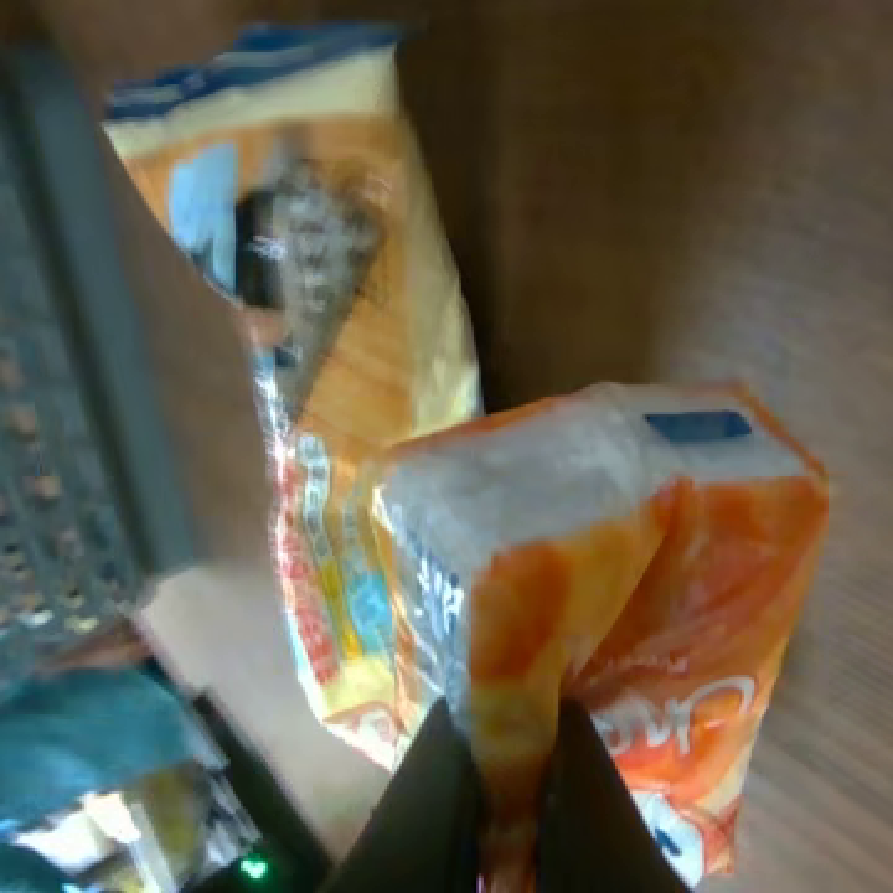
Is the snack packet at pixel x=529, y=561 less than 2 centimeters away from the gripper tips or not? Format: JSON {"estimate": false}
